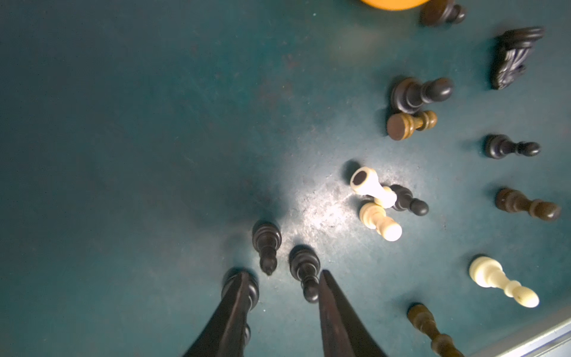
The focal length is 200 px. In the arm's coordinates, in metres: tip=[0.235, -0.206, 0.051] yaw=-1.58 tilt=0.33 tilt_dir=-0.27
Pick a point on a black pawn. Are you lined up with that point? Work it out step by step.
Black pawn: pixel (266, 236)
Spot straight below the gripper: (278, 249)
Offset right in the picture ≈ -0.007 m
Offset up in the picture ≈ 0.009 m
Picture right, in the arm's axes = (cos(yaw), sin(yaw)) = (cos(-1.58), sin(-1.58)) = (-0.009, -1.000)
Picture up, in the arm's axes = (-sin(yaw), cos(yaw)) = (1.000, -0.009)
Move = offset right · picture right + offset up · picture up = -0.007 · (-0.009, -1.000) + 0.009 · (1.000, -0.009) = (0.009, 0.007) m
Target = tip + move = (0.235, -0.206) + (0.009, 0.007) = (0.244, -0.199) m
Distance to move = √(0.009² + 0.007²) = 0.011 m
Lined up (within 0.02 m)? 0.011 < 0.02, so yes
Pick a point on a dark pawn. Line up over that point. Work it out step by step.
Dark pawn: pixel (407, 202)
Spot straight below the gripper: (278, 249)
Offset right in the picture ≈ 0.083 m
Offset up in the picture ≈ 0.028 m
Picture right, in the arm's axes = (cos(yaw), sin(yaw)) = (cos(-1.58), sin(-1.58)) = (-0.009, -1.000)
Picture up, in the arm's axes = (-sin(yaw), cos(yaw)) = (1.000, -0.009)
Move = offset right · picture right + offset up · picture up = 0.083 · (-0.009, -1.000) + 0.028 · (1.000, -0.009) = (0.027, -0.083) m
Target = tip + move = (0.235, -0.206) + (0.027, -0.083) = (0.262, -0.289) m
Distance to move = √(0.027² + (-0.083)²) = 0.087 m
Already lined up (within 0.02 m)? 0.087 ≥ 0.02, so no
